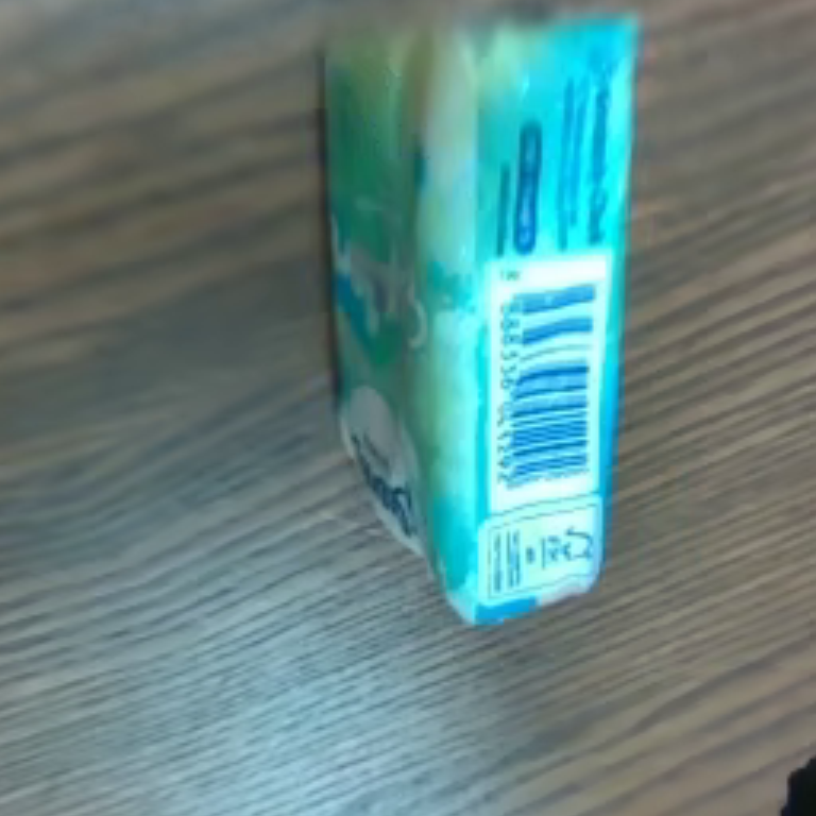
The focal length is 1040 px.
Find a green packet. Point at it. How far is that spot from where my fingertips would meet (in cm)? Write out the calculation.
Where the fingertips would meet: at (288, 801), depth ≈ 9.5 cm
Green packet: at (479, 109), depth ≈ 11.6 cm
Forward = object depth - fingertip depth = 11.6 - 9.5 = 2.1 cm
Right of the fingertips ≈ 2.1 cm
Down from the fingertips ≈ -7.0 cm
Total distance = sqrt(forward^2 + right^2 + down^2) = sqrt(2.1^2 + 2.1^2 + (-7.0)^2) = 7.6 cm
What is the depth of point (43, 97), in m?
0.158
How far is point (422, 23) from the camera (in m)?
0.162
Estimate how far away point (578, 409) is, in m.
0.131
